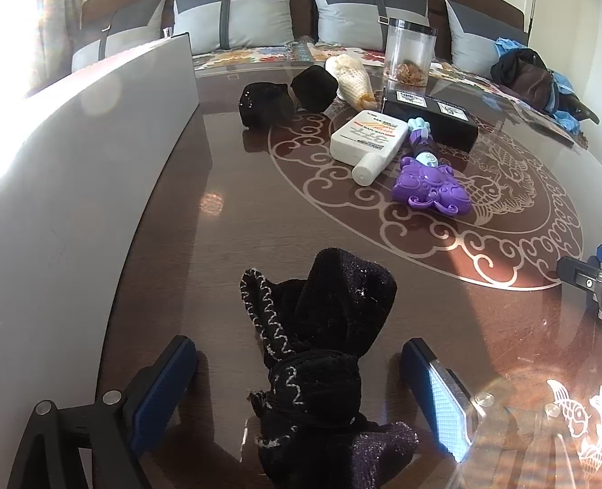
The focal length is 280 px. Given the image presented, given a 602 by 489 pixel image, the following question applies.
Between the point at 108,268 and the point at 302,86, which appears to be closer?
the point at 108,268

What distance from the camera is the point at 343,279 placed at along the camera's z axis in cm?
9.2

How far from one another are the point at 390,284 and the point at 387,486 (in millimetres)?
85

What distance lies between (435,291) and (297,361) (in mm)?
99

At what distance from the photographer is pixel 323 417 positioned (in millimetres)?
63

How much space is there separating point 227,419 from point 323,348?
0.056 m

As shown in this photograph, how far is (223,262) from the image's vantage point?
148 mm

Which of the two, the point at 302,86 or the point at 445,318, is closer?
the point at 445,318

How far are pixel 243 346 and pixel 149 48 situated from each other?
0.801ft

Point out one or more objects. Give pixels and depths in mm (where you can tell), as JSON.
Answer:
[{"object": "white flat bottle", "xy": [368, 140], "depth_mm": 208}, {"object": "black box", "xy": [431, 118], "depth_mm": 232}, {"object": "pale panel", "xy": [79, 170], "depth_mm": 98}, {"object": "black lid", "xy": [413, 27]}]

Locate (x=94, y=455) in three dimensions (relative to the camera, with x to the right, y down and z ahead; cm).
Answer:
(-4.8, 4.8, 3.6)

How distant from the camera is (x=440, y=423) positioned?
0.065 meters

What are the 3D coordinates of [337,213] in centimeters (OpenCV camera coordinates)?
(2.3, -2.0, 17.4)

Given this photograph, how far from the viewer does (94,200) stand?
0.372ft

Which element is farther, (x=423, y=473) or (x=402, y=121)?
(x=402, y=121)

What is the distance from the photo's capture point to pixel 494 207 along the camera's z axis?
0.617ft

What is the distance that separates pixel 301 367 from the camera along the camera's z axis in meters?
0.071

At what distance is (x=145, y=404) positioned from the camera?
0.200 feet
